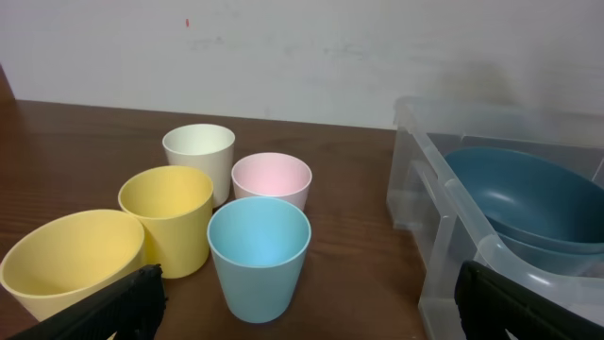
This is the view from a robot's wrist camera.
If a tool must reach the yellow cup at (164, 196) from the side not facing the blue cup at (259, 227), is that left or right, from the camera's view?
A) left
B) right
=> A
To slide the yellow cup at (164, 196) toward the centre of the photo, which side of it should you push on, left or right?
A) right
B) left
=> B
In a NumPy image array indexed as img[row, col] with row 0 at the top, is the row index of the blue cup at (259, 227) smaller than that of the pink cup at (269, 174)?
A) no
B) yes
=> A
